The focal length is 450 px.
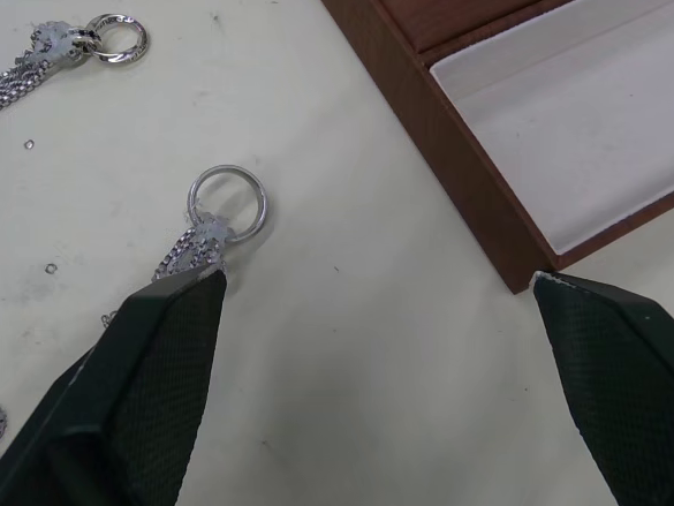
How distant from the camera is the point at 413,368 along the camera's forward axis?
123mm

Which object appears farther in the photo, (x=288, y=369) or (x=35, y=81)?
(x=35, y=81)

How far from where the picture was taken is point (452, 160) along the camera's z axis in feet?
0.41

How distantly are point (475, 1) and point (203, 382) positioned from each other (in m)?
0.12

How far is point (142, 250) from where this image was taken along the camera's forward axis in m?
0.13

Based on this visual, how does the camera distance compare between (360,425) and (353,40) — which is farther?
(353,40)

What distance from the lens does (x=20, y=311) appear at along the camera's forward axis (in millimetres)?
127

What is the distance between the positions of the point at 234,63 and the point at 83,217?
7.0 cm

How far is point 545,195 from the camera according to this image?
0.13 metres

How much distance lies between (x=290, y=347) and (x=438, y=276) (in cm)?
4.7

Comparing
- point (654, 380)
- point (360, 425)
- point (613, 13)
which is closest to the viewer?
point (654, 380)

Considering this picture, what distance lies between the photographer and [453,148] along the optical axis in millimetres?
120

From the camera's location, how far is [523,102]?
0.449 ft

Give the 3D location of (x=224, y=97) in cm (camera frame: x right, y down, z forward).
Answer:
(-3.8, -5.2, 15.0)

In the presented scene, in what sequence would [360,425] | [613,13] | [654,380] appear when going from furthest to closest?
[613,13] > [360,425] > [654,380]

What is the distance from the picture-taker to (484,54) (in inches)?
4.91

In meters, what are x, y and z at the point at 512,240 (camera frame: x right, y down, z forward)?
(0.044, -0.003, 0.113)

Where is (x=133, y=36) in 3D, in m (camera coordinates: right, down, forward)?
(-0.071, -0.075, 0.154)

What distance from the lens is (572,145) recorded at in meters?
0.13

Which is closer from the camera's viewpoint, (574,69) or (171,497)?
(171,497)

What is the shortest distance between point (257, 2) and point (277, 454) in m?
0.15

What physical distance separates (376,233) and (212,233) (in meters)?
0.05
